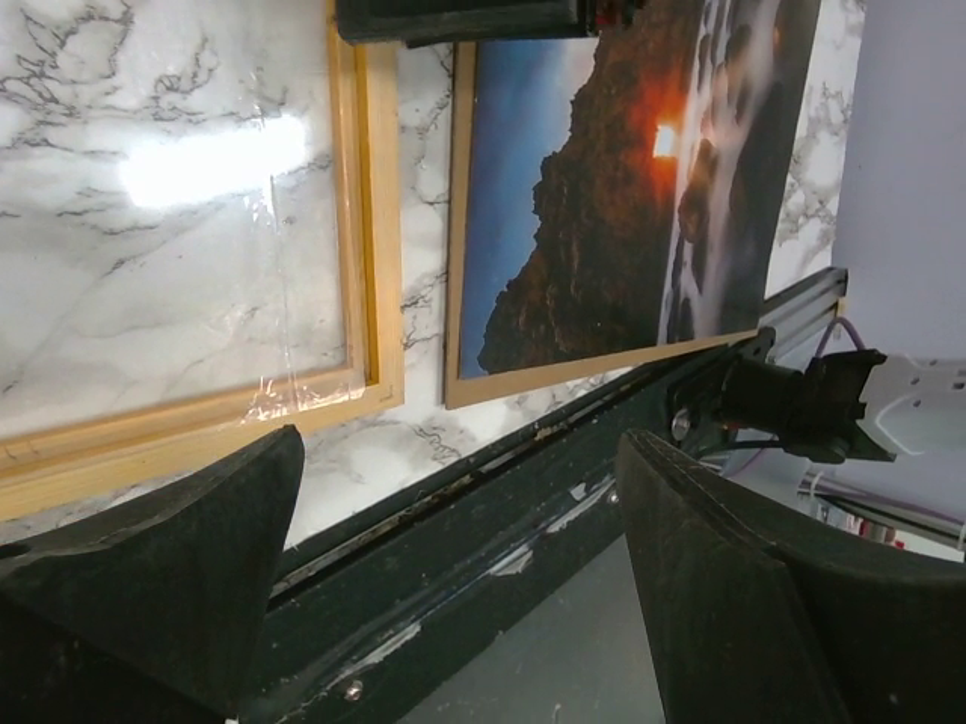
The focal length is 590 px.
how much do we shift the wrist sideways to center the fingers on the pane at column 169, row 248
0.111 m to the left.
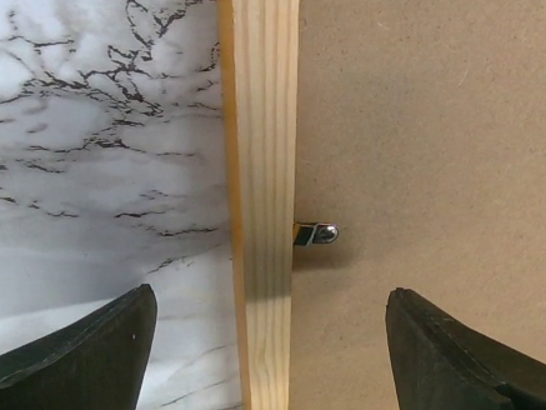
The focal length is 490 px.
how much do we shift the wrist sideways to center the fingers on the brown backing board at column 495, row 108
0.071 m to the right.
